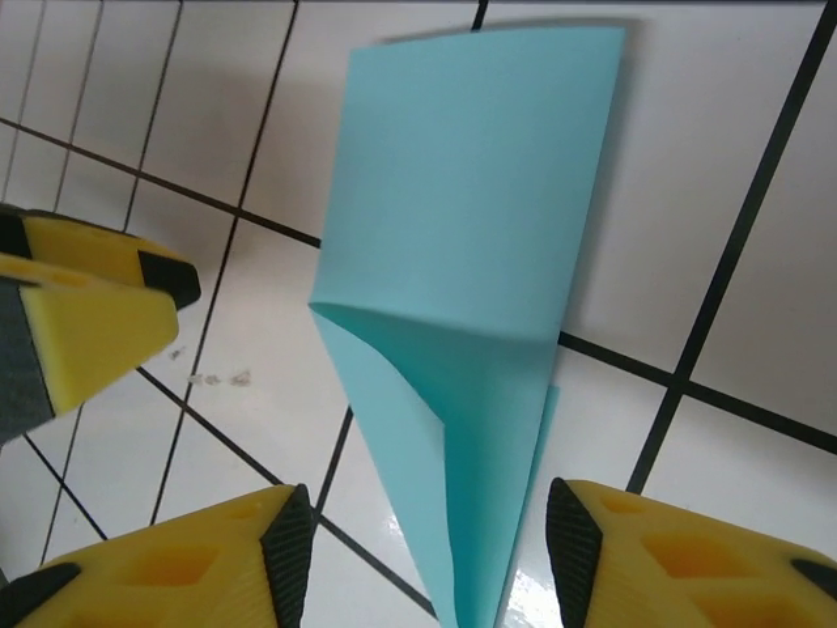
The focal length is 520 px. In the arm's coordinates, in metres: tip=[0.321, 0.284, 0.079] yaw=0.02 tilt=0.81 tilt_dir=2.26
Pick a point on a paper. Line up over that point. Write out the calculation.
Paper: at (472, 134)
Where the gripper would land: (560, 463)
Error right in the image ≈ -0.022 m
Error up in the image ≈ 0.107 m
Image right, in the arm's axes = (cos(yaw), sin(yaw)) = (cos(0.02), sin(0.02)) = (1.000, 0.020)
Image up, in the arm's axes = (-sin(yaw), cos(yaw)) = (-0.020, 1.000)
Move = error right × image right + error up × image up = -0.022 × (1.000, 0.020) + 0.107 × (-0.020, 1.000) = (-0.024, 0.107) m
Goal = tip + move = (0.321, 0.284) + (-0.024, 0.107) = (0.297, 0.391) m
Distance to move = √((-0.024)² + 0.107²) = 0.110 m
Lined up already (within 0.02 m)? 0.110 ≥ 0.02, so no
